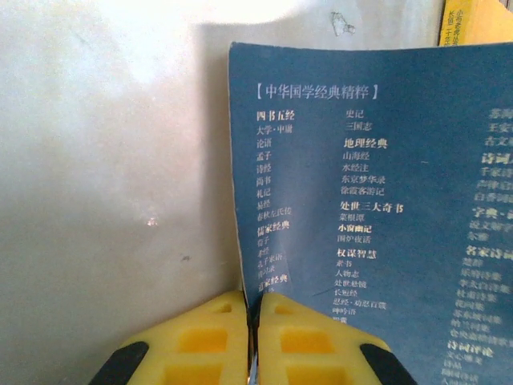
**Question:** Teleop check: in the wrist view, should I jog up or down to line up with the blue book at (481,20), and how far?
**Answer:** up: 83 millimetres

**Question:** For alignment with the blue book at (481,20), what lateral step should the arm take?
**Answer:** right: 123 millimetres

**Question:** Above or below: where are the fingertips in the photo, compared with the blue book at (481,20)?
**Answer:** below

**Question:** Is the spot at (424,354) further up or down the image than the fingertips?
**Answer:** down

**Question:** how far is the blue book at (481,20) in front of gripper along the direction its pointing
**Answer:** 126 millimetres

